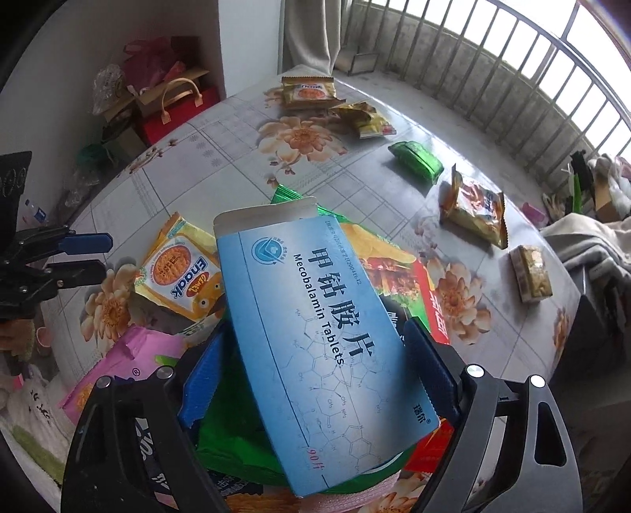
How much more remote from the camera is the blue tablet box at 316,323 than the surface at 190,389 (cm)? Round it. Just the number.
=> 4
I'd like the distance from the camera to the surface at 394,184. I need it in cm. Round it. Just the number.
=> 28
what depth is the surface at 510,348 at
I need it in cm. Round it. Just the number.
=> 21
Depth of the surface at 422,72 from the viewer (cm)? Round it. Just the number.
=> 133
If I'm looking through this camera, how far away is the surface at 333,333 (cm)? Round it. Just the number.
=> 10
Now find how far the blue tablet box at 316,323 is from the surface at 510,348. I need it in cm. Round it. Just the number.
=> 26
